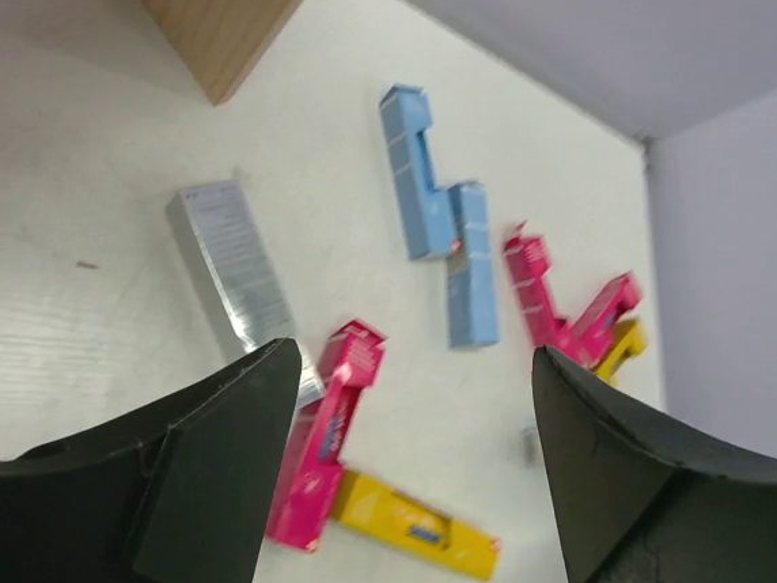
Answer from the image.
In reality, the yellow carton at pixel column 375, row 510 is 41 millimeters wide.
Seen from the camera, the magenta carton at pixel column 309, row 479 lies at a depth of 372 millimeters.
